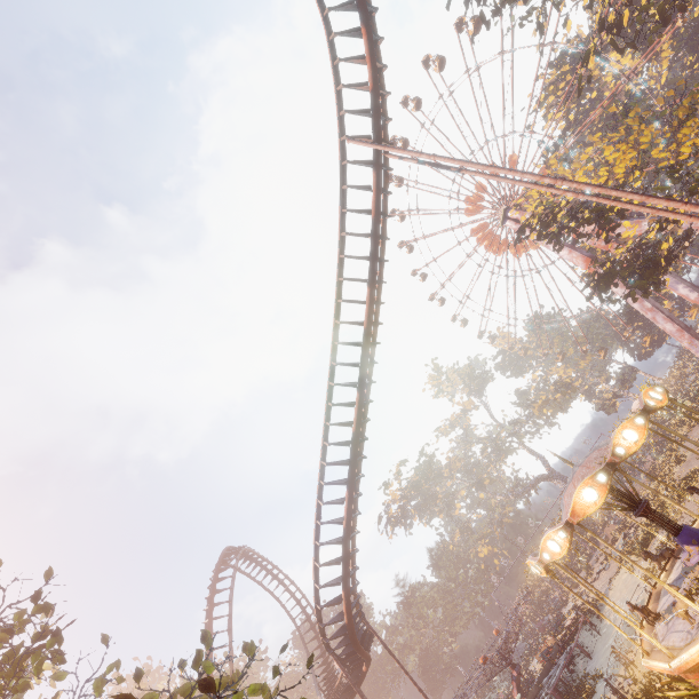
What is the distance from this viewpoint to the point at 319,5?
13.4 metres

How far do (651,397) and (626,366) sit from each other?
77958 mm

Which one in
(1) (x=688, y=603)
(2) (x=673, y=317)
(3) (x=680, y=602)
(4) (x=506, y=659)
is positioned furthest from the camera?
(2) (x=673, y=317)

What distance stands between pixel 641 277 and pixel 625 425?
1944cm

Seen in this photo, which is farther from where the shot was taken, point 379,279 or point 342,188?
point 379,279

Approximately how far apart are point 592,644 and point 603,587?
22.1 feet

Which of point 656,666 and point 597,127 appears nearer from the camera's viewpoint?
point 656,666

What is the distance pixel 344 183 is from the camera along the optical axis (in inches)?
574

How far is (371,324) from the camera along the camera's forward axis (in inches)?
604

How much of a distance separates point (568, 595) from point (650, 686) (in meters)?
34.6

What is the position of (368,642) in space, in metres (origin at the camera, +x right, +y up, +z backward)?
(1.08, -16.15, -19.92)

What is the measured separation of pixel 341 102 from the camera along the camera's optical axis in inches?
551

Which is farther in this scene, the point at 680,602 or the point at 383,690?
the point at 383,690

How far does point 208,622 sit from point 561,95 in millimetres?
83348

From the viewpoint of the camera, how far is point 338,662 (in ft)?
56.8

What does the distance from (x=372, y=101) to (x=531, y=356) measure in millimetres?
73539

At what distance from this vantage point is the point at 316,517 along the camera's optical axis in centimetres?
1643

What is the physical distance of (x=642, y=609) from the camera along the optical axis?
38.7ft

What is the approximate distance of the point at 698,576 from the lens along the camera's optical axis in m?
11.3

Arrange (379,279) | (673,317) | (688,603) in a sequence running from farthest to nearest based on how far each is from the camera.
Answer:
(673,317), (379,279), (688,603)

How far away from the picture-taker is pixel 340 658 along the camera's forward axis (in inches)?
745

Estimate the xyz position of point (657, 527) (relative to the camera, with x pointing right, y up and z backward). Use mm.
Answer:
(19962, -11583, -23277)

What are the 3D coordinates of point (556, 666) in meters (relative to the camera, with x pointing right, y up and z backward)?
(12.55, -19.20, -21.71)
